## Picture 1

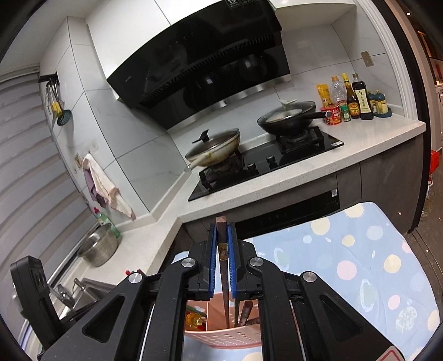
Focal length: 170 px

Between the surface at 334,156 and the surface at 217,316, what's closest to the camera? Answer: the surface at 217,316
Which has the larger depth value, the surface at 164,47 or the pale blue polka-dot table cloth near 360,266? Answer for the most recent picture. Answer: the surface at 164,47
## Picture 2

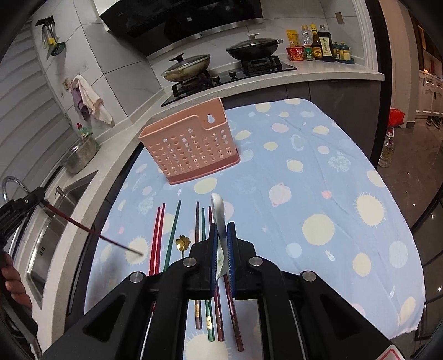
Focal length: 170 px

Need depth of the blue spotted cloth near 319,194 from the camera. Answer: 27 centimeters
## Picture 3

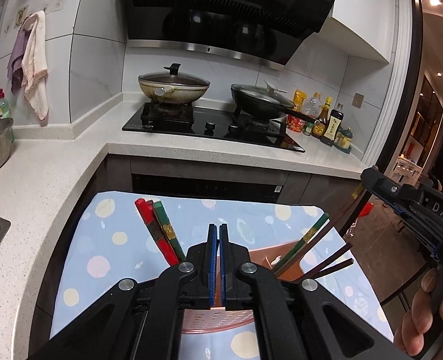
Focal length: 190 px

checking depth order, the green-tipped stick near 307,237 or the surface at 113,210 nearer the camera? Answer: the green-tipped stick near 307,237
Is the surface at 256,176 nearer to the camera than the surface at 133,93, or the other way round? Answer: the surface at 256,176
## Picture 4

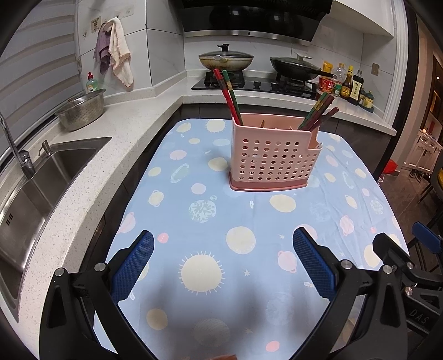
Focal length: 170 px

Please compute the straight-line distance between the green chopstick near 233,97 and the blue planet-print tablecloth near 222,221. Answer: 22 centimeters
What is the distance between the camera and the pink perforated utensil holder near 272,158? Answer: 30 centimeters
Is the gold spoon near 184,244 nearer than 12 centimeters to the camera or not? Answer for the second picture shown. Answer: nope
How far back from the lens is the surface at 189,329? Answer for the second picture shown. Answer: 18 centimeters
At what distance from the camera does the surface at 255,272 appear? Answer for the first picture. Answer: 7 centimeters
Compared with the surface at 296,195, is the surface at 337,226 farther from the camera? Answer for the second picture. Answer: nope
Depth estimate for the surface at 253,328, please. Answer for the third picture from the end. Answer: 16 centimeters
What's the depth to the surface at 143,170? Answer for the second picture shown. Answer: 51 centimeters
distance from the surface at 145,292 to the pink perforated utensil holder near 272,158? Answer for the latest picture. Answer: 31 centimeters
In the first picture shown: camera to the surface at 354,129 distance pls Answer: 63 centimeters
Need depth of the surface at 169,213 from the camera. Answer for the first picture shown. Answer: 79 centimeters
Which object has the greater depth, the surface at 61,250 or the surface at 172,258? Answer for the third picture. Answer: the surface at 61,250
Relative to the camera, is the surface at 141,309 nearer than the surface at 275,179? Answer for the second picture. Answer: yep
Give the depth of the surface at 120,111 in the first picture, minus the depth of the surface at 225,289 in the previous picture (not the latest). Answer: 68 centimeters
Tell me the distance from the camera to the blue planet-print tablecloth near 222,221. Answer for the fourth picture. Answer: 30 centimeters
